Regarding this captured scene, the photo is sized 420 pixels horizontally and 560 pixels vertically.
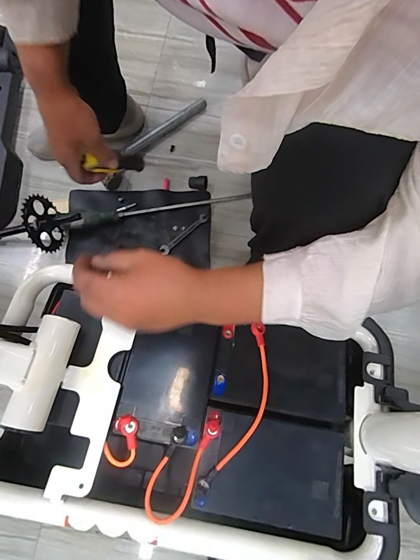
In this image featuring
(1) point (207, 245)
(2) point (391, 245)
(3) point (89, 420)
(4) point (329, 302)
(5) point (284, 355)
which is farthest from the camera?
(1) point (207, 245)

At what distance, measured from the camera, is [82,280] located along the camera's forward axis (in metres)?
0.303

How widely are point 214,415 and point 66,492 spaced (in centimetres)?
15.8

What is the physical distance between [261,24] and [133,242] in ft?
1.720

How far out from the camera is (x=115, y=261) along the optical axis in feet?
1.068

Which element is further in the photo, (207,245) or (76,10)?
(207,245)

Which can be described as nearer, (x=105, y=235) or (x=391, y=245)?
(x=391, y=245)

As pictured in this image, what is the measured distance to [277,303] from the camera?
11.42 inches

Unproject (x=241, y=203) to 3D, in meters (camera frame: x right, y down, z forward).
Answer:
(0.066, -0.162, 0.705)

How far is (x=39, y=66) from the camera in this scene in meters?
0.359

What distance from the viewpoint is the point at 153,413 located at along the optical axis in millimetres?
358

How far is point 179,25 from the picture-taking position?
80.7 cm

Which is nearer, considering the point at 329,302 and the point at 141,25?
the point at 329,302

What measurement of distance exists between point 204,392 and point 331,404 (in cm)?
13.9

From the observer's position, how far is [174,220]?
2.290ft

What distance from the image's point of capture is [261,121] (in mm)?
219

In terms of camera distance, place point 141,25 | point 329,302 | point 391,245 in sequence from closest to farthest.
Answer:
point 391,245, point 329,302, point 141,25

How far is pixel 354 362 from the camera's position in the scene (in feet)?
1.273

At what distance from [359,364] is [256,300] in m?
0.176

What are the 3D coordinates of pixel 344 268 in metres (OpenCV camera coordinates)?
(0.110, -0.010, 0.273)

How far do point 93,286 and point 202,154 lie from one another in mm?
541

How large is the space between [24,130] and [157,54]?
362 mm

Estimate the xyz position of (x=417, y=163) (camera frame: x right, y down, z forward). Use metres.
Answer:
(0.146, -0.082, 0.235)
